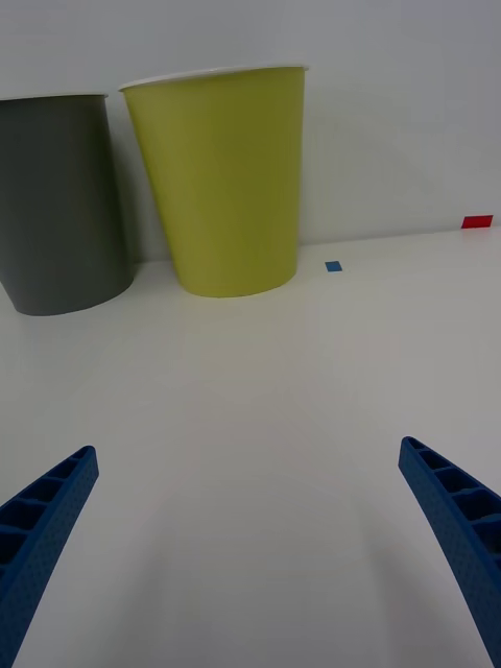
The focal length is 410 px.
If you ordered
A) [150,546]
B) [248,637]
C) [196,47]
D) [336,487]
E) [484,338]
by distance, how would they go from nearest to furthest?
[248,637] → [150,546] → [336,487] → [484,338] → [196,47]

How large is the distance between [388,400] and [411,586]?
135 millimetres

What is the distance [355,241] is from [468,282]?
8.19 inches

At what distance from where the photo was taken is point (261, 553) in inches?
8.10

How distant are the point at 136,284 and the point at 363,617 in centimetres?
48.2

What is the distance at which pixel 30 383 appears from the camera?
0.37 m

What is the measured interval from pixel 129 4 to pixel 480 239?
0.55 m

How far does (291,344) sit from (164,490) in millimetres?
183

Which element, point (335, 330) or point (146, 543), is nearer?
point (146, 543)

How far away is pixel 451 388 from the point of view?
30.3cm

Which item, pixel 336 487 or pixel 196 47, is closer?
pixel 336 487

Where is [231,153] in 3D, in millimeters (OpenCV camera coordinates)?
(-18, -181, 407)

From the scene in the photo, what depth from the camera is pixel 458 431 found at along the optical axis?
265 mm

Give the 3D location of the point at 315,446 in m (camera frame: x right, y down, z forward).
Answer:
(0.043, 0.072, 0.266)

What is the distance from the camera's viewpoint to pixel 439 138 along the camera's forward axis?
56.8cm

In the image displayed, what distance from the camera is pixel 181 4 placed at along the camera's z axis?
0.48m

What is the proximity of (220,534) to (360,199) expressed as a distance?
53.4cm

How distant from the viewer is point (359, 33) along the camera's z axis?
50.2 centimetres

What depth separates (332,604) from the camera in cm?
18.1

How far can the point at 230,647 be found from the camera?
171mm

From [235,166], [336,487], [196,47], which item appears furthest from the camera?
[196,47]

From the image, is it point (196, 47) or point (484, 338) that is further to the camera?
point (196, 47)

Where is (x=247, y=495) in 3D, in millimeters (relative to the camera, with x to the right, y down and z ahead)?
(-1, 93, 238)
